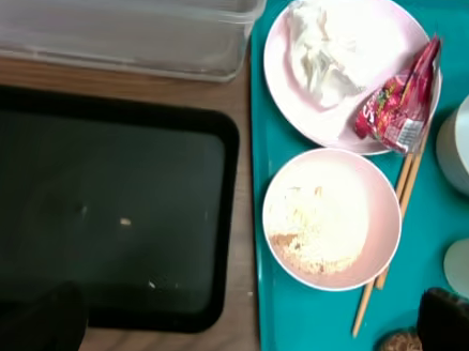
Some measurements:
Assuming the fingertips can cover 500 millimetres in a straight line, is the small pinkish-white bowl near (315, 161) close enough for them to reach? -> yes
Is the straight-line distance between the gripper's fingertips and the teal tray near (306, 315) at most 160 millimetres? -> no
